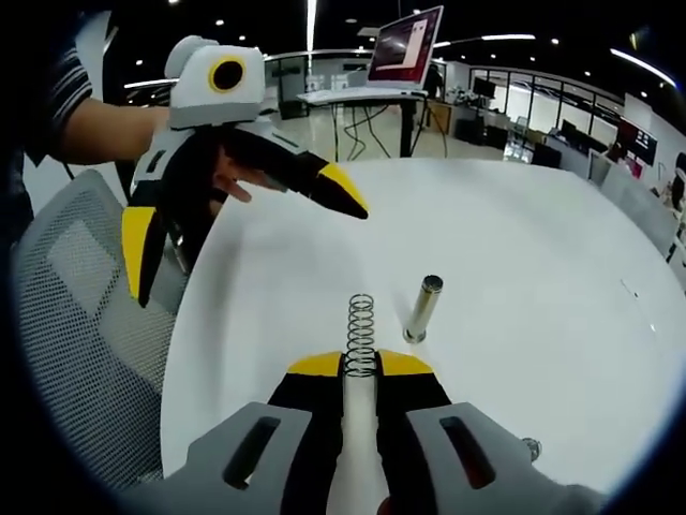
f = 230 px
> From where the camera stands, is the spot at (x=455, y=122) or the spot at (x=317, y=230) closer? Use a full sentence.
Looking at the spot at (x=455, y=122) and the spot at (x=317, y=230), the camera sits closer to the spot at (x=317, y=230).
> From where the camera stands, is the spot at (x=185, y=284) or the spot at (x=209, y=318) closer? Use a full sentence.
Looking at the spot at (x=185, y=284) and the spot at (x=209, y=318), the camera sits closer to the spot at (x=209, y=318).
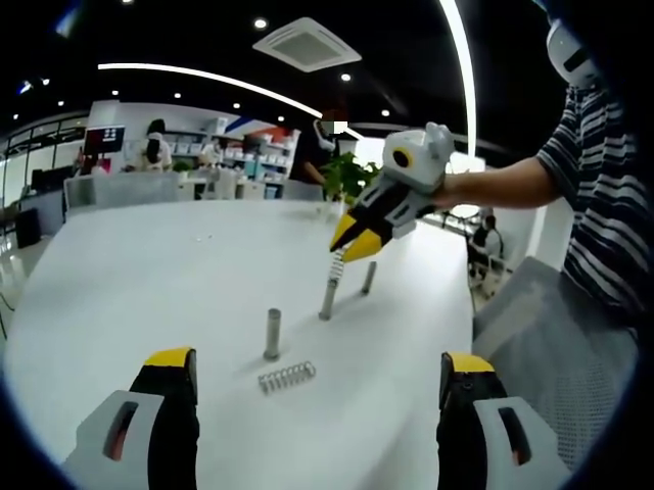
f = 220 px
> From where the camera stands, is the spot at (x=481, y=140) or the spot at (x=351, y=169) closer? Use a full sentence.
Looking at the spot at (x=481, y=140) and the spot at (x=351, y=169), the camera sits closer to the spot at (x=351, y=169).
> From where the camera stands, is the spot at (x=402, y=391) or the spot at (x=231, y=292) closer? Use a full sentence.
Looking at the spot at (x=402, y=391) and the spot at (x=231, y=292), the camera sits closer to the spot at (x=402, y=391).
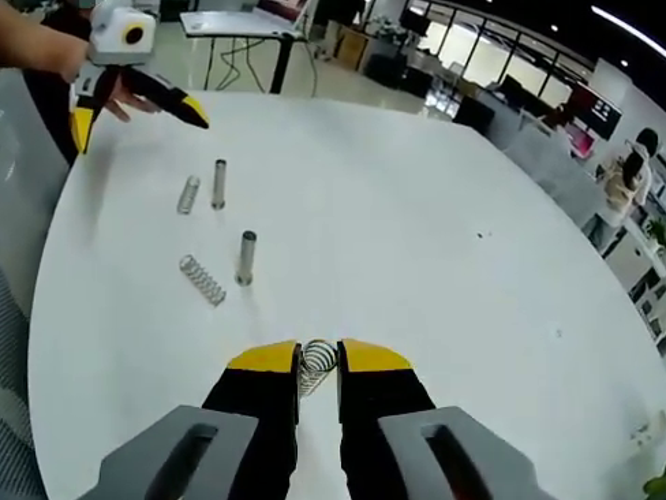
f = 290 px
> From where the camera stands, is the spot at (x=392, y=175) or the spot at (x=418, y=257) closer? Use a full sentence.
Looking at the spot at (x=392, y=175) and the spot at (x=418, y=257), the camera sits closer to the spot at (x=418, y=257).
> From where the camera stands, is the spot at (x=107, y=176) or the spot at (x=133, y=246) closer? Use a full sentence.
Looking at the spot at (x=107, y=176) and the spot at (x=133, y=246), the camera sits closer to the spot at (x=133, y=246).
